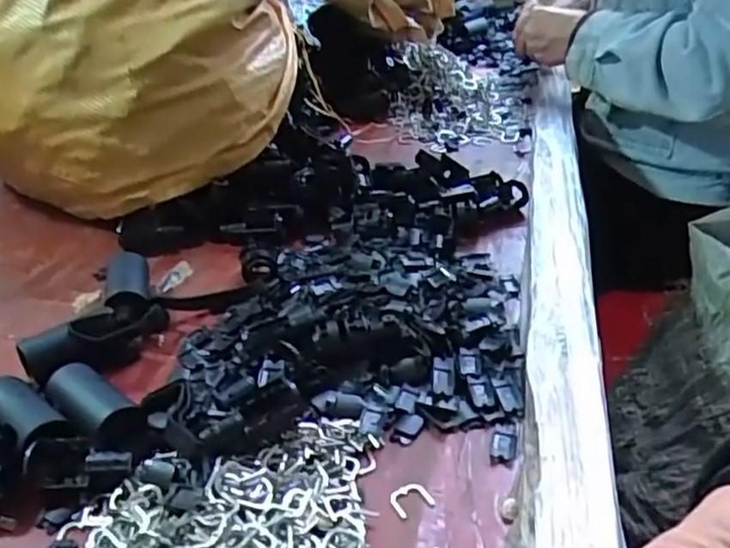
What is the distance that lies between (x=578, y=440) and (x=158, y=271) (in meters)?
0.357

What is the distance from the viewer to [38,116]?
21.82 inches

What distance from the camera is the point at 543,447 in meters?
0.350

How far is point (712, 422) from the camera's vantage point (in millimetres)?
511

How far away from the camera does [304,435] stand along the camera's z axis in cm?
36.3

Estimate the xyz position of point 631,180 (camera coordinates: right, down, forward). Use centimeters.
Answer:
(32.1, -11.2, 82.4)

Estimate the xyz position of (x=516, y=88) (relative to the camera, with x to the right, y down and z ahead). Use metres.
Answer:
(0.205, -0.250, 0.923)

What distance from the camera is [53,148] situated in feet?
1.867

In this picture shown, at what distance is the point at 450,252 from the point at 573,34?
41.4 centimetres

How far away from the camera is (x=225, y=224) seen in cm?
58.5

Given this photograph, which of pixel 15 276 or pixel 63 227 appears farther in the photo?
pixel 63 227

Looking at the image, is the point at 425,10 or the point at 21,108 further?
the point at 425,10

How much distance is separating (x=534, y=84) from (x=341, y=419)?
68.7 centimetres

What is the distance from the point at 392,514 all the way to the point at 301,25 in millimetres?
583

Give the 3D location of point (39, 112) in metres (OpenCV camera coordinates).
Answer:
(-0.263, -0.131, 0.554)

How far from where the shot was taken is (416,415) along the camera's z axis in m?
0.388

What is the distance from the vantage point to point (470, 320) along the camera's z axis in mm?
437

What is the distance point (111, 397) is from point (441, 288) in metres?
0.222

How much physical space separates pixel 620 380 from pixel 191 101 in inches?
17.69

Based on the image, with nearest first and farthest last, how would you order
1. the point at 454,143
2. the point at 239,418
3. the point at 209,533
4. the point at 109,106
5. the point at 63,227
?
1. the point at 209,533
2. the point at 239,418
3. the point at 109,106
4. the point at 63,227
5. the point at 454,143

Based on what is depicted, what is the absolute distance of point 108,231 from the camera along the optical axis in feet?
2.015

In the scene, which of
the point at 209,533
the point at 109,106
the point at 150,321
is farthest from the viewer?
the point at 109,106
